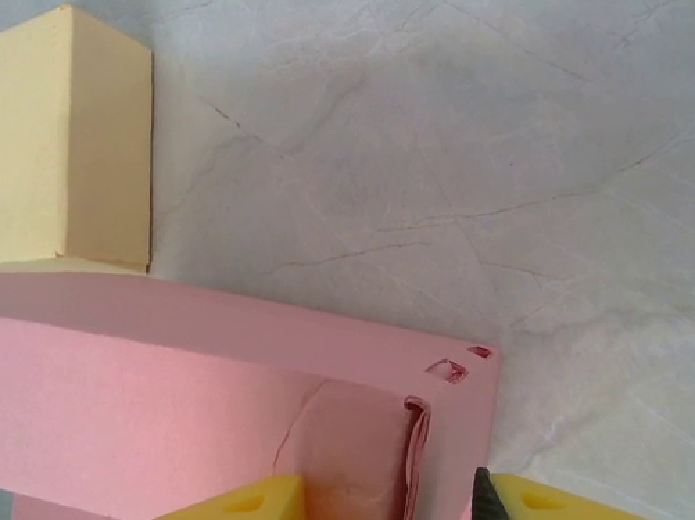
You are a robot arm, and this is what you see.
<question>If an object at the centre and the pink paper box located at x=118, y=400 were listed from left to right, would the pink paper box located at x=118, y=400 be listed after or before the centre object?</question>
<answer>before</answer>
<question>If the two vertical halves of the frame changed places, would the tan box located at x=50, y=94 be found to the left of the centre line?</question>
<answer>no</answer>
